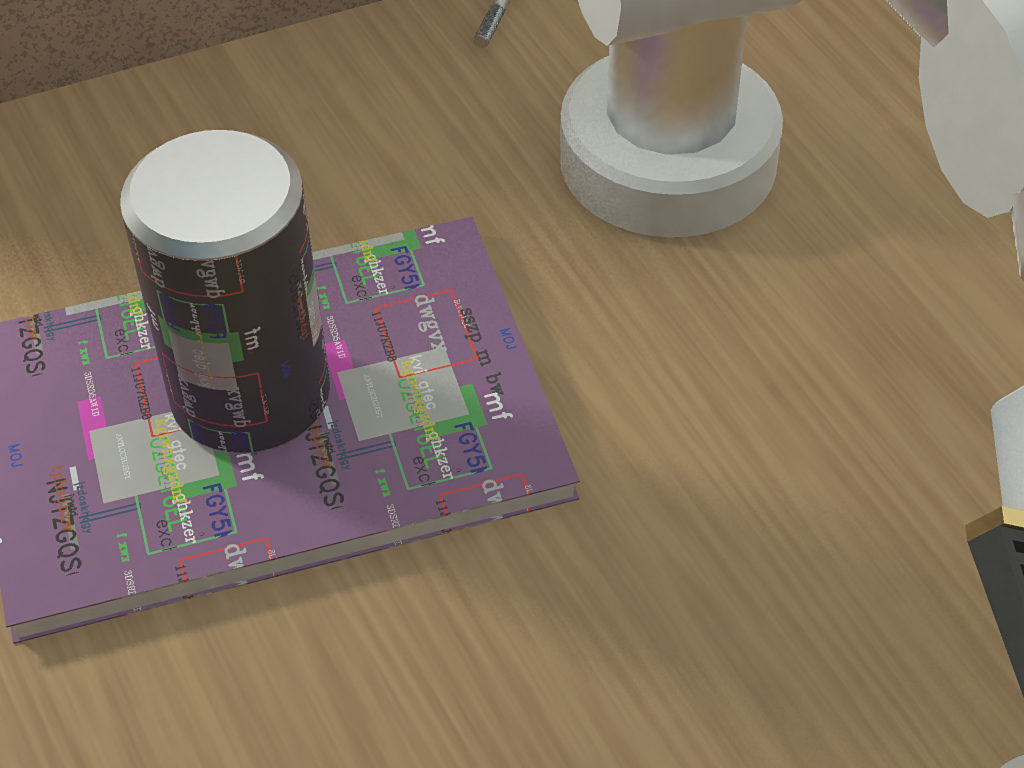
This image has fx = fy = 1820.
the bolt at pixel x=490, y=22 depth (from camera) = 0.91 meters.
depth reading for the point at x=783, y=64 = 0.90 meters.
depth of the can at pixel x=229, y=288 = 0.65 meters.
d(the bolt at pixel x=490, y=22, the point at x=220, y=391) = 0.30 meters.
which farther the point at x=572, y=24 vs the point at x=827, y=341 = The point at x=572, y=24.
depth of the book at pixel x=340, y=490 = 0.72 meters.
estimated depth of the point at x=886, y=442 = 0.75 meters.
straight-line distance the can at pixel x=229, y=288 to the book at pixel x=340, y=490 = 0.11 meters.
